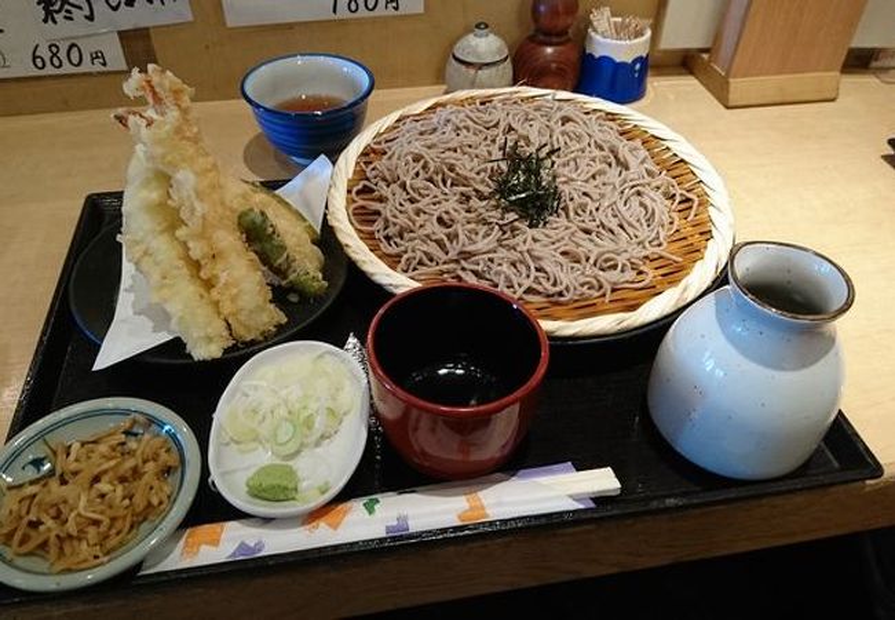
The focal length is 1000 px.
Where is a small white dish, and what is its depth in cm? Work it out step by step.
Pixel: (316, 456)
Endpoints: (227, 500), (361, 368)
Size in the image = √((361 - 227)² + (500 - 368)²) = 188 px
Actual size ≈ 8.1 cm
Depth = focal length · actual size / size in the image = 1000 · 8.1 / 188 = 43.1 cm
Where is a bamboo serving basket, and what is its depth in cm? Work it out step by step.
Pixel: (581, 313)
Endpoints: (331, 186), (733, 241)
Size in the image = √((733 - 331)² + (241 - 186)²) = 406 px
Actual size ≈ 20.8 cm
Depth = focal length · actual size / size in the image = 1000 · 20.8 / 406 = 51.2 cm
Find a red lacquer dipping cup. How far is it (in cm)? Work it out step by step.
Pixel: (455, 376)
Endpoints: (452, 284), (459, 477)
Size in the image = √((459 - 452)² + (477 - 284)²) = 193 px
Actual size ≈ 8.5 cm
Depth = focal length · actual size / size in the image = 1000 · 8.5 / 193 = 44.0 cm
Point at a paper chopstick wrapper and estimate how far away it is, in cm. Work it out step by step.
Pixel: (388, 517)
Endpoints: (145, 562), (616, 480)
Size in the image = √((616 - 145)² + (562 - 480)²) = 478 px
Actual size ≈ 20.1 cm
Depth = focal length · actual size / size in the image = 1000 · 20.1 / 478 = 42.1 cm
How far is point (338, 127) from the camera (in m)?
0.586
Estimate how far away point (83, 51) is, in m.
0.641
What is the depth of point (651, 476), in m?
0.439
